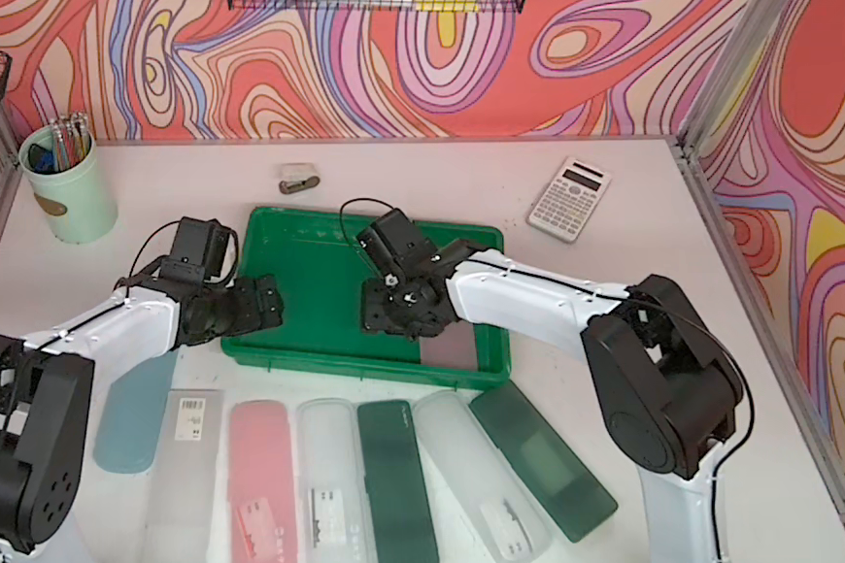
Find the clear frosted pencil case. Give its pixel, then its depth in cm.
(179, 529), 83.5 cm
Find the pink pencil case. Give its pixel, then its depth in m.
(263, 433), 0.906 m
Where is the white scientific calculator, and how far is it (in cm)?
(572, 193), 114.1 cm
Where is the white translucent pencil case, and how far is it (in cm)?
(335, 542), 81.1 cm
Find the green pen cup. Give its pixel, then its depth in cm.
(63, 169), 100.4 cm
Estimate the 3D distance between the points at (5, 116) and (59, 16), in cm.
23.2
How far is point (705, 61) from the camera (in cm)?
115.8
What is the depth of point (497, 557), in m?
0.805
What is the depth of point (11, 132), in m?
1.215
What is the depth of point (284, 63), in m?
1.154
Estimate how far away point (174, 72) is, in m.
1.163
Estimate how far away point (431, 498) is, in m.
0.845
